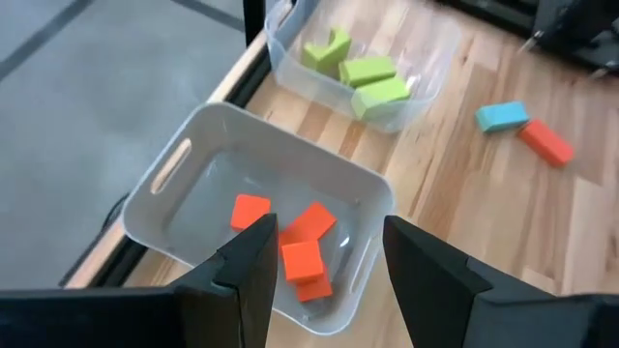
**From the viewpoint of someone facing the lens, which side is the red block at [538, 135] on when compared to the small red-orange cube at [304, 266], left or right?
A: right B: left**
B

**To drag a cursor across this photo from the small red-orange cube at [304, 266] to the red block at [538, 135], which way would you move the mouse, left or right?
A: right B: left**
A

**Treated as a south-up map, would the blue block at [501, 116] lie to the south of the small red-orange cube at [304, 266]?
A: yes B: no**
A

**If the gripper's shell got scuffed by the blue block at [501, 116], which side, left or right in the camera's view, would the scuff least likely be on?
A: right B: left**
B

